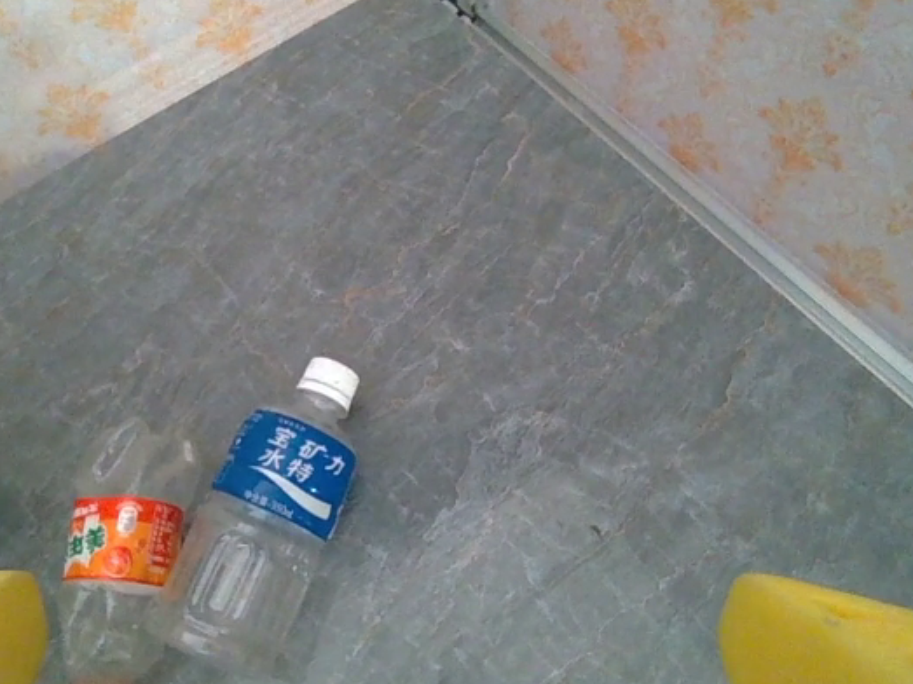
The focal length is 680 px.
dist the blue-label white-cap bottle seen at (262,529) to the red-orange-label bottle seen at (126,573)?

0.071 m

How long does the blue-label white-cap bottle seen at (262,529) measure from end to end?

0.157 m

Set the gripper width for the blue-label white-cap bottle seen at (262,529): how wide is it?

0.064 m

